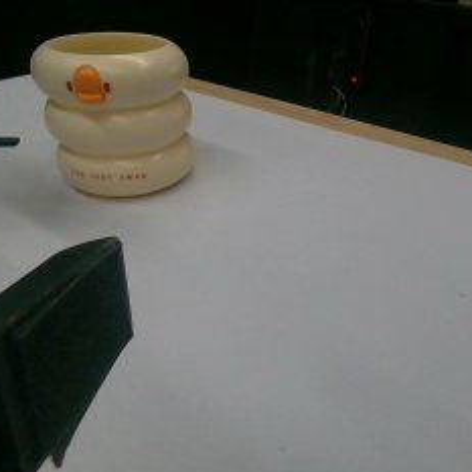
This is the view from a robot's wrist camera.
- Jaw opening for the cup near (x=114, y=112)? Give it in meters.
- Around 0.097 meters.
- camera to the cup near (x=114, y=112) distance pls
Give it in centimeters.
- Around 28.5 centimeters.
